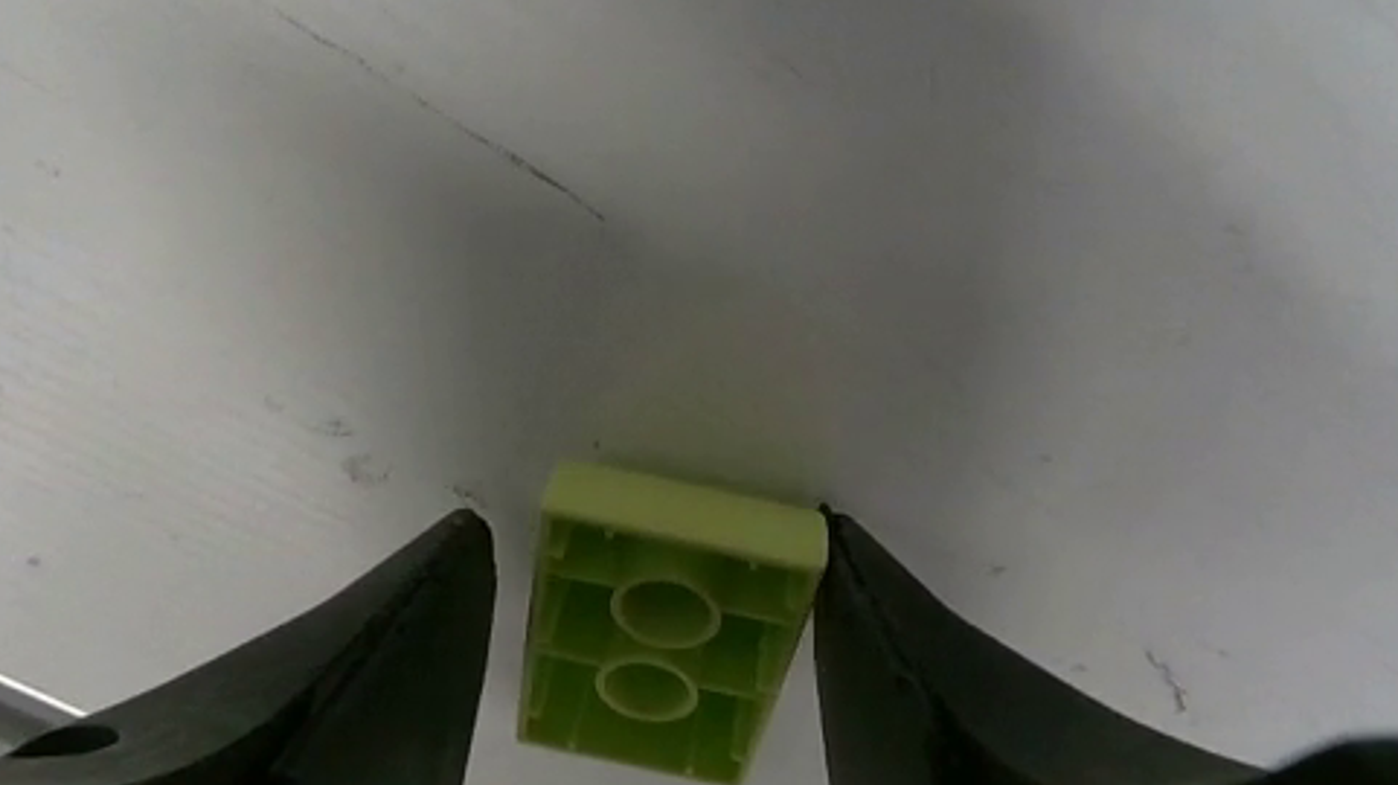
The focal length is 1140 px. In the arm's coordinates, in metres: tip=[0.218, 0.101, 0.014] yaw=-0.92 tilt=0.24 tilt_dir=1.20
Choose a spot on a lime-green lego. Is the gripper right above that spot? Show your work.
Lime-green lego: pixel (675, 588)
Spot straight below the gripper: (650, 536)
Offset right in the image ≈ 0.005 m
Offset up in the image ≈ 0.004 m
Image right, in the arm's axes = (cos(yaw), sin(yaw)) = (cos(-0.92), sin(-0.92)) = (0.606, -0.796)
Image up, in the arm's axes = (-sin(yaw), cos(yaw)) = (0.796, 0.606)
Move = offset right × image right + offset up × image up = 0.005 × (0.606, -0.796) + 0.004 × (0.796, 0.606) = (0.006, -0.002) m
New position = tip + move = (0.218, 0.101) + (0.006, -0.002) = (0.224, 0.099) m
Distance to move = √(0.006² + (-0.002)²) = 0.006 m
Lined up (within 0.02 m)? 0.006 < 0.02, so yes
